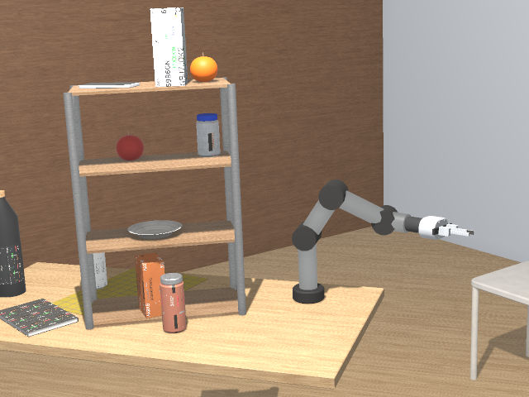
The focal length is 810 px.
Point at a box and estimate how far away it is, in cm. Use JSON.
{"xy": [149, 283], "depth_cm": 212.8}
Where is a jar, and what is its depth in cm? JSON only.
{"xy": [207, 135], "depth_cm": 215.5}
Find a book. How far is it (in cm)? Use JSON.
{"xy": [36, 317], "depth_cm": 217.5}
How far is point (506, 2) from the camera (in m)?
4.871
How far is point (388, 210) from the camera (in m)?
2.228
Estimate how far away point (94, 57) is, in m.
4.595
